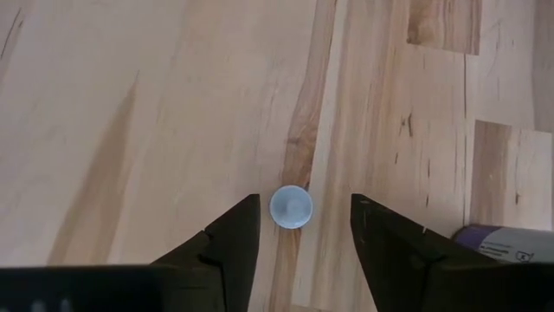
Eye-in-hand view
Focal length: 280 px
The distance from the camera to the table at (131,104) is 15.2 centimeters.
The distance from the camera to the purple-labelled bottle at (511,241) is 11.5 centimeters.
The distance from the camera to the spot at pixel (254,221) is 9.0 centimeters.
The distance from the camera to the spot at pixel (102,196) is 14.4 centimeters.
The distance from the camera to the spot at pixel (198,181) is 14.6 centimeters.
